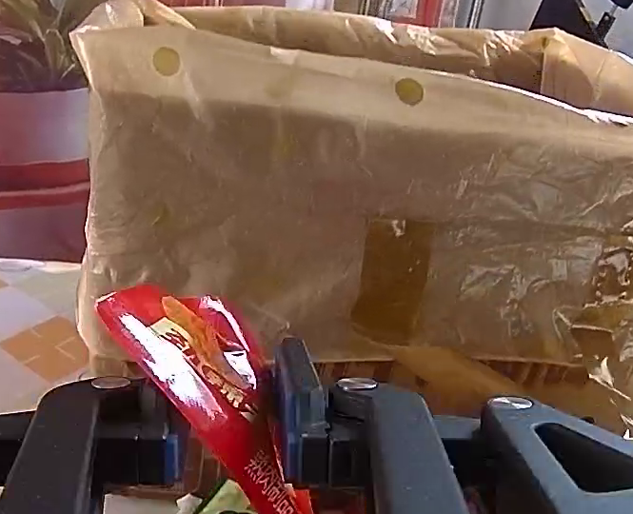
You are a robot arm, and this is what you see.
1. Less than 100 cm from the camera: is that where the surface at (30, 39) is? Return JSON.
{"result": true}
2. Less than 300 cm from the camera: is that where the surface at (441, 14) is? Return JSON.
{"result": true}
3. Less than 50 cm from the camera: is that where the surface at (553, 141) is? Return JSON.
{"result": true}
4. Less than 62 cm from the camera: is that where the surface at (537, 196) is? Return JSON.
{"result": true}
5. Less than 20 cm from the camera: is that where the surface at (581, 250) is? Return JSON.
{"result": false}
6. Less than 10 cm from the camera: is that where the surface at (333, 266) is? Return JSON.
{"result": false}
